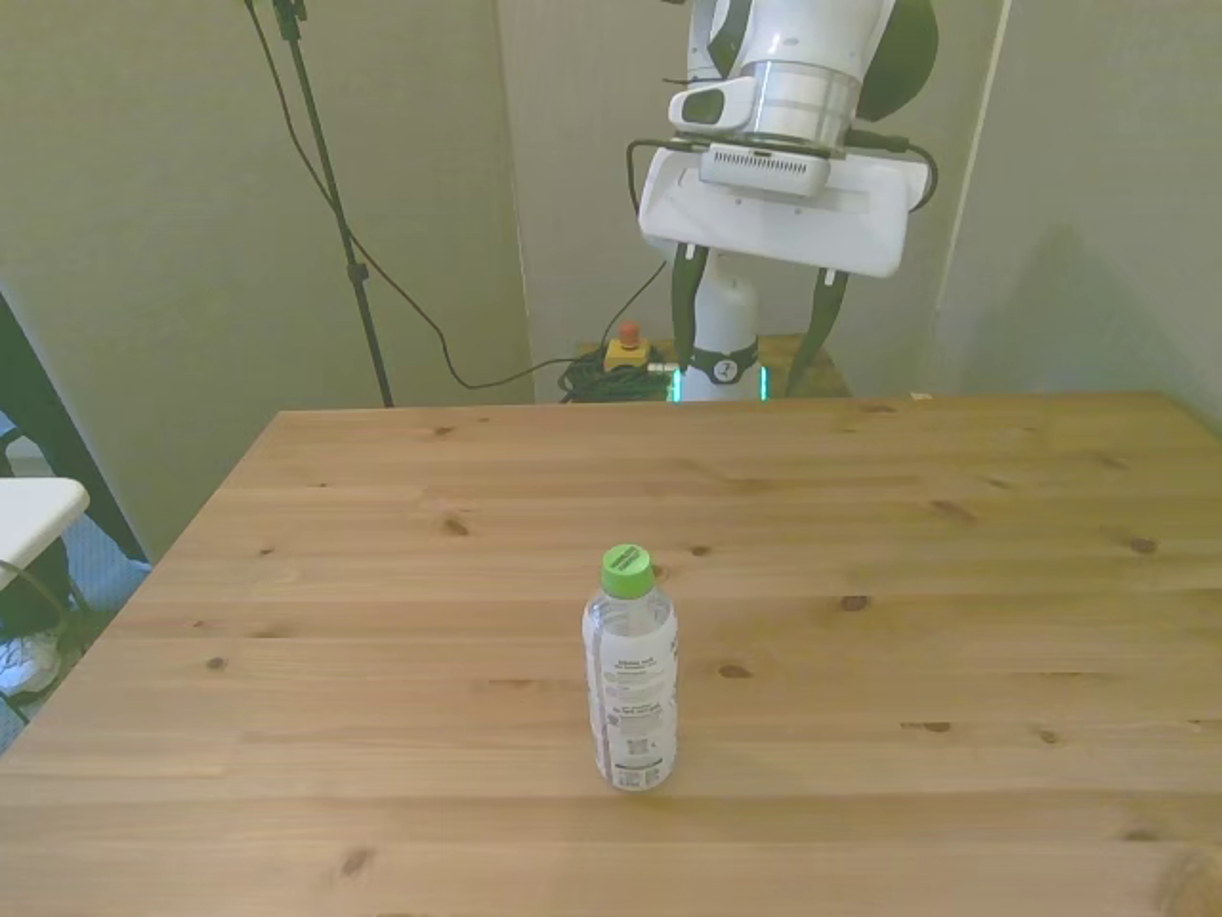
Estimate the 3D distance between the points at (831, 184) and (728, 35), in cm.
14.3
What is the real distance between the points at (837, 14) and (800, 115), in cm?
6.4
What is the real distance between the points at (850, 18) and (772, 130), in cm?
8.3
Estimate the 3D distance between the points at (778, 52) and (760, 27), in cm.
3.0
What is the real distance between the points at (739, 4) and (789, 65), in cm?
8.5
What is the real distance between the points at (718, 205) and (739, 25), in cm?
12.8
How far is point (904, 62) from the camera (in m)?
0.575
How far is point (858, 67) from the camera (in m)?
0.504
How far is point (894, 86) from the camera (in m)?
0.587
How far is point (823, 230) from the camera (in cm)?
53.0
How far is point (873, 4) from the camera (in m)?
0.492
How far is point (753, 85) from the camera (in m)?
0.510
